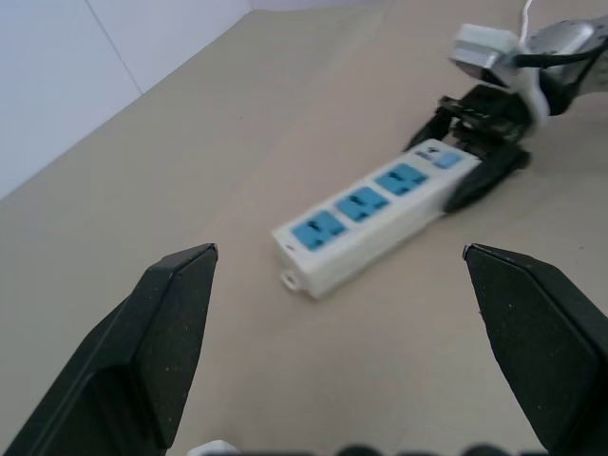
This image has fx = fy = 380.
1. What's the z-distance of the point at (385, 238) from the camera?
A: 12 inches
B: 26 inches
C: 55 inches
A
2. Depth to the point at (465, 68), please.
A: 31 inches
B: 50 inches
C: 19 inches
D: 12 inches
D
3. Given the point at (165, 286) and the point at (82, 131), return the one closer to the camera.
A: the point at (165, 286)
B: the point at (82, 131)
A
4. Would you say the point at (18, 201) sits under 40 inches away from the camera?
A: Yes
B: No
A
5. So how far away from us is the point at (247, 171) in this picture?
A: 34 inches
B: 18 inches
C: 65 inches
B
